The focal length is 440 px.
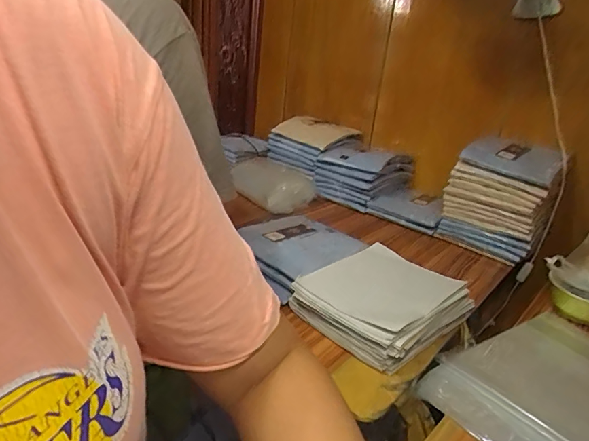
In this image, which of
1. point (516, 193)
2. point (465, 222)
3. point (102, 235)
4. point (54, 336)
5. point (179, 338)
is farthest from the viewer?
point (465, 222)

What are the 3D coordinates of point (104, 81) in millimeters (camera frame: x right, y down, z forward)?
(-84, -62, 195)

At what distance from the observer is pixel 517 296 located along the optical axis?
1.314m

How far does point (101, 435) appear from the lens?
0.191 metres

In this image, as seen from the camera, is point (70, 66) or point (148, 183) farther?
point (148, 183)

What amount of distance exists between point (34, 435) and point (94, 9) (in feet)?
0.601

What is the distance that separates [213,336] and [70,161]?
0.441 feet

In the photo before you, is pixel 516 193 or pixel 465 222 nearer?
pixel 516 193

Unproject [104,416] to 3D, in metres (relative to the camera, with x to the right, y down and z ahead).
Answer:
(-0.084, 0.087, 0.194)

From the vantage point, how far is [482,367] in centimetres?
68.5

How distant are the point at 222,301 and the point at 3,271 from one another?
0.406ft

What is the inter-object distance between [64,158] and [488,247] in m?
1.092

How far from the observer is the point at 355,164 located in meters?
1.290

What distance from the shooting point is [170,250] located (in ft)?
0.784

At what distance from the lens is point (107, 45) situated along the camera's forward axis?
20.1 cm

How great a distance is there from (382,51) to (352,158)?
0.409 m

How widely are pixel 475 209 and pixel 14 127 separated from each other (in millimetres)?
1077

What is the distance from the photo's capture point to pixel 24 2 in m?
0.180

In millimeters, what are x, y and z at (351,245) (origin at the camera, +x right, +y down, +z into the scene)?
(117, 51, 897)

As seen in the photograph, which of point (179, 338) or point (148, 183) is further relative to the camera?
point (179, 338)

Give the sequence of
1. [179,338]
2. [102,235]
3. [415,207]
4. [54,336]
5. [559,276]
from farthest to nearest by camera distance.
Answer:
[415,207]
[559,276]
[179,338]
[102,235]
[54,336]

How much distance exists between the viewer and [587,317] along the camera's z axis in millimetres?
816

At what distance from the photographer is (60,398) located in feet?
0.582
